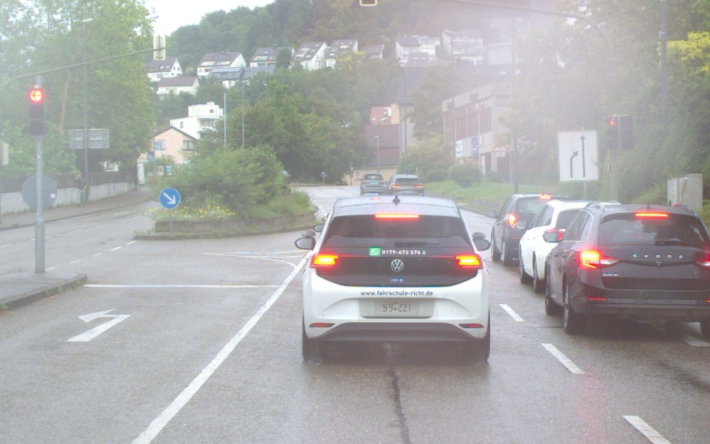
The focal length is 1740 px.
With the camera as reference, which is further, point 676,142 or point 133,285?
point 676,142

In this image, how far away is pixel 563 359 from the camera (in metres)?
16.8

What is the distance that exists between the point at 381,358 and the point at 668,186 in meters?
30.3

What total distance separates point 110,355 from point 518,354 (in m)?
4.03

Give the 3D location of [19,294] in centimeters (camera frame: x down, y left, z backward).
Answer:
(100, 463, -2407)

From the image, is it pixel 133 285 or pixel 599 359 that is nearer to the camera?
pixel 599 359

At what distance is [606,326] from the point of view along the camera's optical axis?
18.6 m

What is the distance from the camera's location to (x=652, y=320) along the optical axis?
745 inches

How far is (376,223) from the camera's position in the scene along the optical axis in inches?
619

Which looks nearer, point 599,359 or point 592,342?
point 599,359

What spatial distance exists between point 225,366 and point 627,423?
194 inches

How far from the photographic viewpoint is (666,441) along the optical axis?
1129 centimetres

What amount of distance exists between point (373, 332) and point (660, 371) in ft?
8.85

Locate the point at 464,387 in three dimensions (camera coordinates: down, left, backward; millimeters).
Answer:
(1379, -920, -14513)

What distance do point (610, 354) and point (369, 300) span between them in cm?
317

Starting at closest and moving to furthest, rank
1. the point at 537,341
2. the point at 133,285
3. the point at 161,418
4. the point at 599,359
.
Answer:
1. the point at 161,418
2. the point at 599,359
3. the point at 537,341
4. the point at 133,285

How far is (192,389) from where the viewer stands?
550 inches

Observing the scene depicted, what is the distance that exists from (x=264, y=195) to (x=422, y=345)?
3626cm

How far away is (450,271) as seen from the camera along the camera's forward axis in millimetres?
15509

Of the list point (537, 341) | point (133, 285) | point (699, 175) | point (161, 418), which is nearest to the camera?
point (161, 418)

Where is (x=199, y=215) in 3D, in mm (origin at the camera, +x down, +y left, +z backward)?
(-183, 4395, -49221)

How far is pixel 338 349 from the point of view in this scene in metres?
15.6

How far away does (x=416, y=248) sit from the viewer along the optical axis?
15522 mm
